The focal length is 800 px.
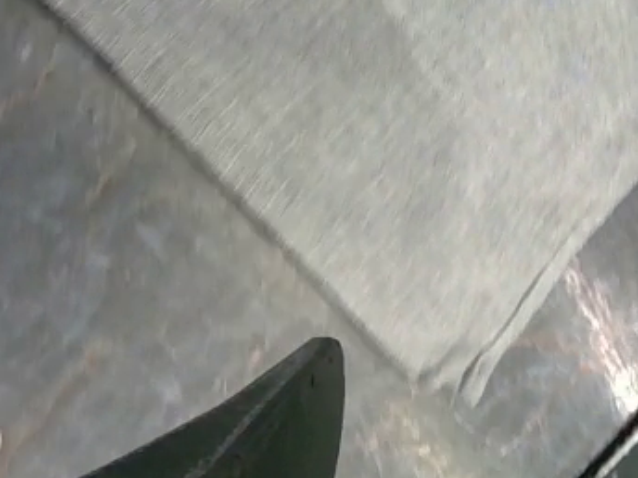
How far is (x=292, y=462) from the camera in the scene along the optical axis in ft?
0.37

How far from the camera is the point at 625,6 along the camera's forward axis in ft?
0.90

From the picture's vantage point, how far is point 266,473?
101 millimetres

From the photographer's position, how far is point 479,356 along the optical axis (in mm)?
279

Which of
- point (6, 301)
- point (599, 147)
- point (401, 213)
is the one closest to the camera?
point (6, 301)

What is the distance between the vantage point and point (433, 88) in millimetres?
247

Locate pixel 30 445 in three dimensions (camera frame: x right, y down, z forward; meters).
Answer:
(-0.070, 0.052, 0.220)

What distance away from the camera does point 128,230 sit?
0.716ft

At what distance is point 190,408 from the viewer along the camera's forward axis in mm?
236

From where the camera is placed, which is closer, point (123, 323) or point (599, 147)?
point (123, 323)

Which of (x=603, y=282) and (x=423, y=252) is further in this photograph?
(x=603, y=282)

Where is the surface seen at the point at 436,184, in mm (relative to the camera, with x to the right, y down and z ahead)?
(38, -17, 254)

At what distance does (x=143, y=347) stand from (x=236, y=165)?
2.12 inches

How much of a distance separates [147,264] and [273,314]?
39mm

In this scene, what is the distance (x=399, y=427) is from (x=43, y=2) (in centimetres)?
16.3

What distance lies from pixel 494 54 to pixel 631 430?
7.12 inches

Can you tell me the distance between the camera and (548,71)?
265 millimetres

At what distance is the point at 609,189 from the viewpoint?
0.946 ft

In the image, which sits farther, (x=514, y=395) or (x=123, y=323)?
(x=514, y=395)

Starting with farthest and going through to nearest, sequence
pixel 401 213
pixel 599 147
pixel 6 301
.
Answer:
pixel 599 147 > pixel 401 213 > pixel 6 301

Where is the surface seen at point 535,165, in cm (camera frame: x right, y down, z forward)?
(7.5, -2.5, 27.0)

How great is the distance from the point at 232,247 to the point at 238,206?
0.01 m

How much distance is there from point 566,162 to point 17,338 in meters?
0.18
